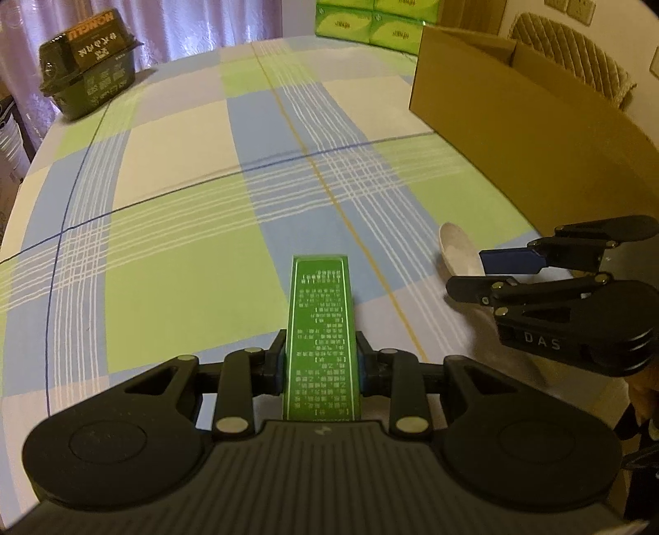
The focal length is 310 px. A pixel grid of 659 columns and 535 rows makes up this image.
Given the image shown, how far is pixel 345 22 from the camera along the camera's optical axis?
50.5 centimetres

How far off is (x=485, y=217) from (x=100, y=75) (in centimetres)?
61.1

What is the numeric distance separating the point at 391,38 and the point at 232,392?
0.672 meters

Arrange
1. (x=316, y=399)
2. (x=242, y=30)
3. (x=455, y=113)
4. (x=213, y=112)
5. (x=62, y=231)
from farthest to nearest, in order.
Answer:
(x=242, y=30), (x=213, y=112), (x=455, y=113), (x=62, y=231), (x=316, y=399)

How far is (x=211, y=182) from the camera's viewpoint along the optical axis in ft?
0.916

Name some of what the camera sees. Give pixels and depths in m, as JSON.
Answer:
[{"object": "green box", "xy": [321, 325], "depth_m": 0.129}, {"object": "dark lidded tub", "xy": [88, 82], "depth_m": 0.332}]

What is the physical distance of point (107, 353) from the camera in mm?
181

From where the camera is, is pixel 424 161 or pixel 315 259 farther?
pixel 424 161

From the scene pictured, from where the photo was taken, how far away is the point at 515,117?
226 millimetres

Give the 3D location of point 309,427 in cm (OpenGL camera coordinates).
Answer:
(-0.3, -3.6, -6.1)

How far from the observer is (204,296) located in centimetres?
21.2

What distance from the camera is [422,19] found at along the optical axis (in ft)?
1.434

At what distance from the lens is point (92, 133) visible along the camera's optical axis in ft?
1.123

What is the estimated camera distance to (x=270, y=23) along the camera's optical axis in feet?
3.645

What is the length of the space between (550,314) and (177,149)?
372mm

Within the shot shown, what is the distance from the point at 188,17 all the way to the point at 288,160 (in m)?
1.309

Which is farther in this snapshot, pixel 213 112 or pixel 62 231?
pixel 213 112

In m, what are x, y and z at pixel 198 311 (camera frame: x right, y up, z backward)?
(-0.089, -0.034, -0.206)
